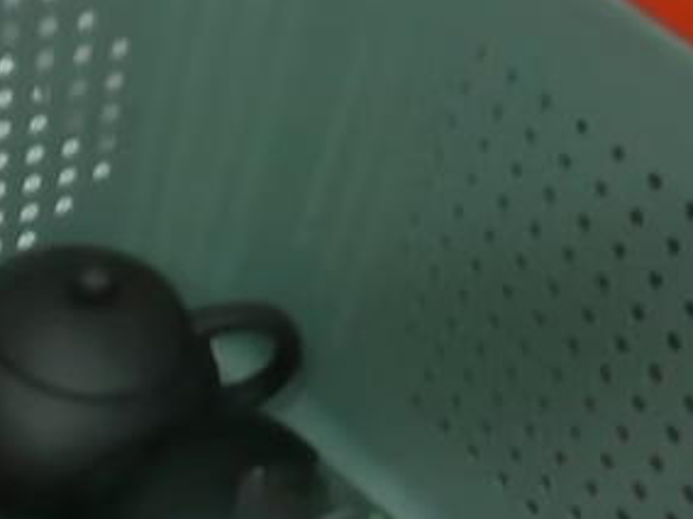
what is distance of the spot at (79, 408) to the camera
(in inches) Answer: around 14.0 in
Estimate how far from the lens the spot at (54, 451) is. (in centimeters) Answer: around 35.5 cm
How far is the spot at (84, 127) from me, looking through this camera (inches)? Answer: around 15.3 in
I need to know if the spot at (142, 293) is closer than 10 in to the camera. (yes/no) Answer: no
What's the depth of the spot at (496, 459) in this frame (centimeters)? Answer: around 38.4 cm
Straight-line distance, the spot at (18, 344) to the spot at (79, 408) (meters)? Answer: around 0.023 m
